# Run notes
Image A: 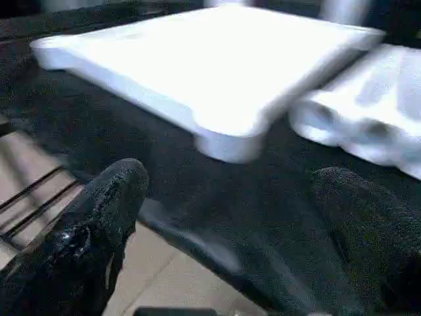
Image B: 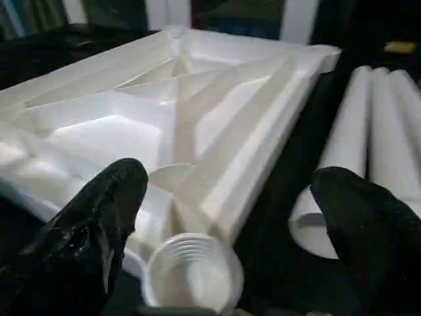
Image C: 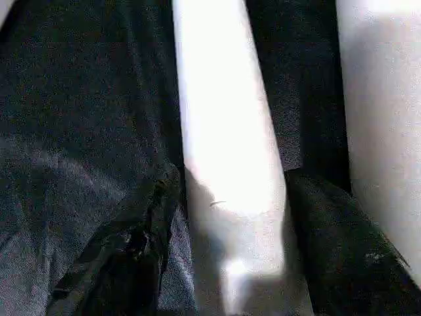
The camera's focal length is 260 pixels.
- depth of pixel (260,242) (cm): 9.0
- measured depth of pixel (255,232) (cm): 9.1
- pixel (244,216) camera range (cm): 9.2
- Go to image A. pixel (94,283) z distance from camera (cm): 6.6
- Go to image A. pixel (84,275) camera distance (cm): 6.3
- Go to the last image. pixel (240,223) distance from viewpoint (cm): 9.2
